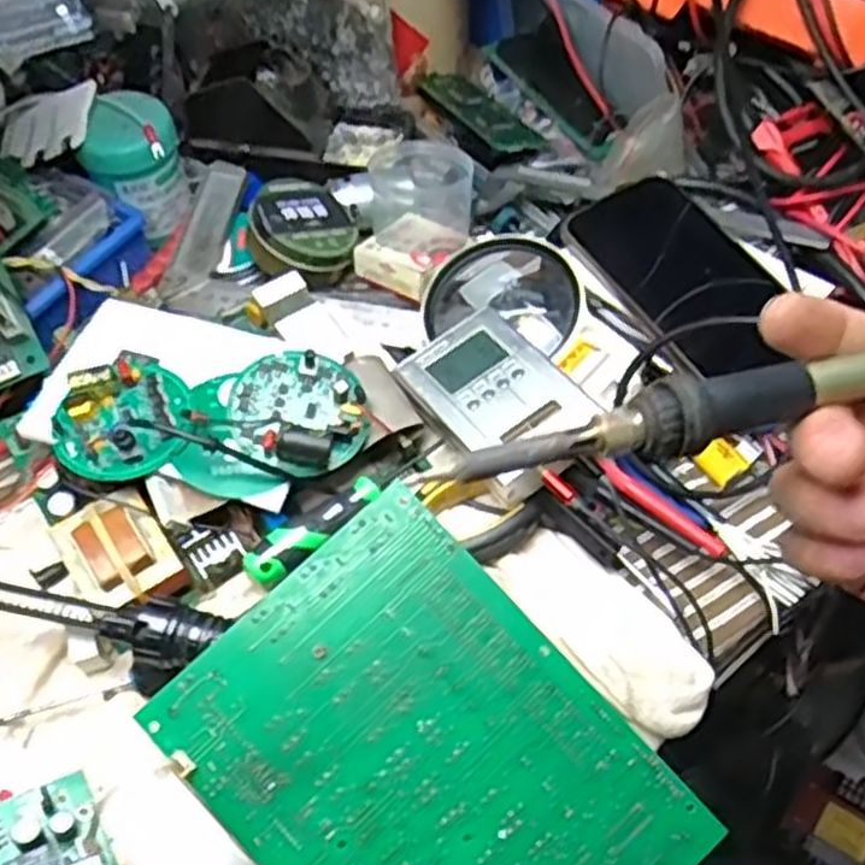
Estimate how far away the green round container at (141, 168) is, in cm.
58.6
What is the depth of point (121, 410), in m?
0.453
